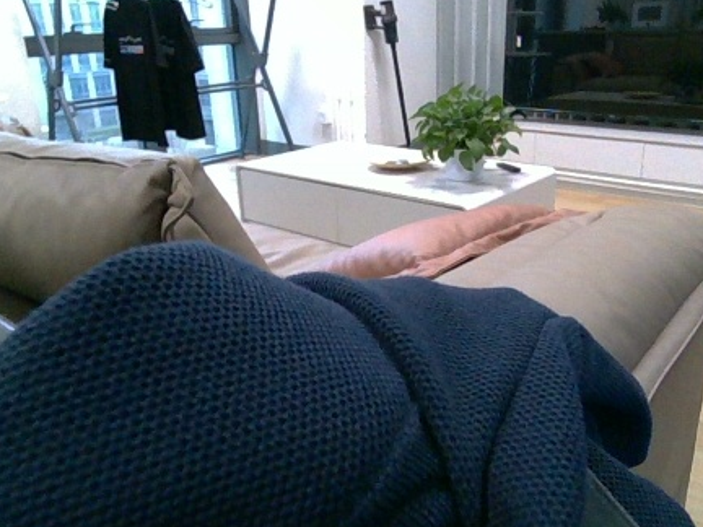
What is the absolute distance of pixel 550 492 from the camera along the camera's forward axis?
0.217 ft

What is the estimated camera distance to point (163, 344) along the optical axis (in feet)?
0.20

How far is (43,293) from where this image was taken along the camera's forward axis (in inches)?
27.98

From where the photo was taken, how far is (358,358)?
6.9 centimetres

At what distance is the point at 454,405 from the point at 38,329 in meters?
0.04

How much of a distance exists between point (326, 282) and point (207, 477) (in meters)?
0.03

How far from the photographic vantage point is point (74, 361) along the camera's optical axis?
60mm

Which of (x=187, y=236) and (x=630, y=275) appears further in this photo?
(x=630, y=275)

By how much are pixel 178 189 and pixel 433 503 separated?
0.56 m

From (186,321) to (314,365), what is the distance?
1.3cm

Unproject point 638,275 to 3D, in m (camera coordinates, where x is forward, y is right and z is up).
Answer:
(0.782, 0.352, -0.015)

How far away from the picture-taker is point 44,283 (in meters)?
0.70

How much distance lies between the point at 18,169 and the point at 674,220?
0.89 metres

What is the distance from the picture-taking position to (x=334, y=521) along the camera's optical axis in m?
0.06

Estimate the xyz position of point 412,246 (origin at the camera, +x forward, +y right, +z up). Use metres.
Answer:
(1.027, 0.097, 0.027)

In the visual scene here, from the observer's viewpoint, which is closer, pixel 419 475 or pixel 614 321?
pixel 419 475

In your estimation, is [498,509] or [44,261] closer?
[498,509]

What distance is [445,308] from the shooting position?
3.58 inches

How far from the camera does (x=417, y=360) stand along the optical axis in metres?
0.07

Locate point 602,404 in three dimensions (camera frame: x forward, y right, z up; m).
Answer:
(0.101, 0.040, -0.022)

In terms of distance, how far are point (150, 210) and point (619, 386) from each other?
1.796ft

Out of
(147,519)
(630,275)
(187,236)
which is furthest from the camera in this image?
(630,275)

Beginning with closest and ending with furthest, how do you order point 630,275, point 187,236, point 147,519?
1. point 147,519
2. point 187,236
3. point 630,275
